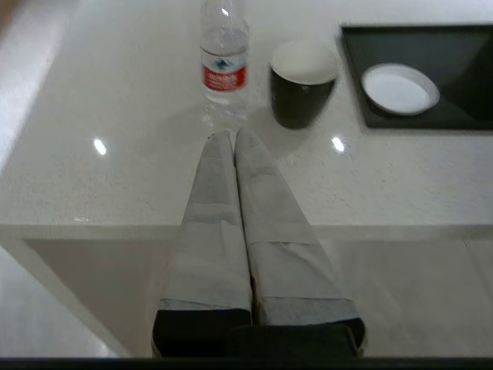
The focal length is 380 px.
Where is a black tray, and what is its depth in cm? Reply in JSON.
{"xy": [434, 48], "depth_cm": 63.5}
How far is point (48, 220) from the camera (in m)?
0.469
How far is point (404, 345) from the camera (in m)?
1.104
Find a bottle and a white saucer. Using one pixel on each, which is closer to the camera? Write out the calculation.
Bottle: pixel (224, 39), depth ~ 46.1 cm
White saucer: pixel (398, 87), depth ~ 57.5 cm
Compare the depths: 46.1 < 57.5
Closer: bottle
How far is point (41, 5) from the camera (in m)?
2.414
